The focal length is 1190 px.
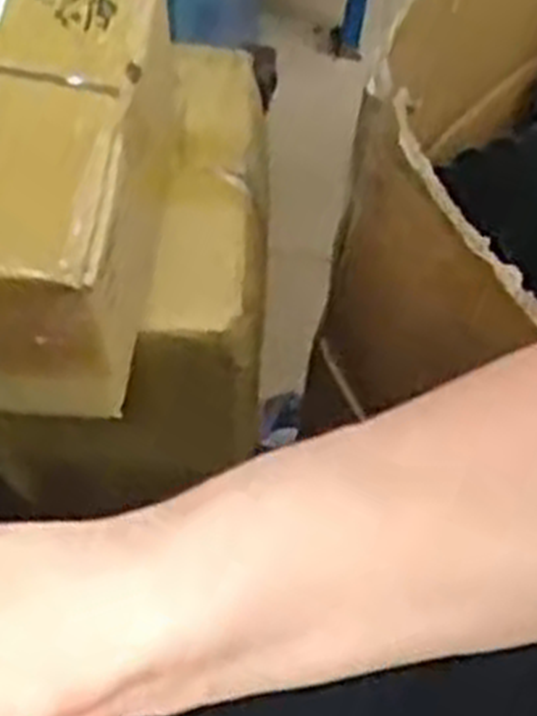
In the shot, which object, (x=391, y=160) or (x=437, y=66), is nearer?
(x=391, y=160)

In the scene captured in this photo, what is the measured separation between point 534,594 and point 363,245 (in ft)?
1.368

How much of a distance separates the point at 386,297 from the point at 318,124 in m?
0.826

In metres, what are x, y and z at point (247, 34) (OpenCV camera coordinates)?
(-0.025, -0.394, 1.464)

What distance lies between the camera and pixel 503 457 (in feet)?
0.983

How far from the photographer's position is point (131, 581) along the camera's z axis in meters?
0.248

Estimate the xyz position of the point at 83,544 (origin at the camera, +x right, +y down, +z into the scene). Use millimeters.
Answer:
(-39, 40, 253)

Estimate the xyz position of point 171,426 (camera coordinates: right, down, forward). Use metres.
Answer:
(-0.059, 0.043, 0.735)

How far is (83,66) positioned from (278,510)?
36.5cm

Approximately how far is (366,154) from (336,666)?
1.377 ft

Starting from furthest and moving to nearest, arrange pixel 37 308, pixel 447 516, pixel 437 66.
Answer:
pixel 437 66 > pixel 37 308 > pixel 447 516

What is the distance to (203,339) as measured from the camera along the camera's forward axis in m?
0.651

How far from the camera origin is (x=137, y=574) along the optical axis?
9.79 inches

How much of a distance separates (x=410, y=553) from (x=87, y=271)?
0.908 feet

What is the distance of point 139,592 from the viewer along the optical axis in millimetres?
248

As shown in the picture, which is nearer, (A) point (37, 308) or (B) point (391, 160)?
(A) point (37, 308)

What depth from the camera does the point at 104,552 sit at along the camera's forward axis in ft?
0.825

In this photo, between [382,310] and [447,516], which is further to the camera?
[382,310]

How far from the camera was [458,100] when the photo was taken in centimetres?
151.0

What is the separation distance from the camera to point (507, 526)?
29.4 centimetres

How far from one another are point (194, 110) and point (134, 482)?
0.838 ft

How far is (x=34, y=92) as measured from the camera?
1.843 ft

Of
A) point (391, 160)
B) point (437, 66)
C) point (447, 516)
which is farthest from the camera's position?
point (437, 66)
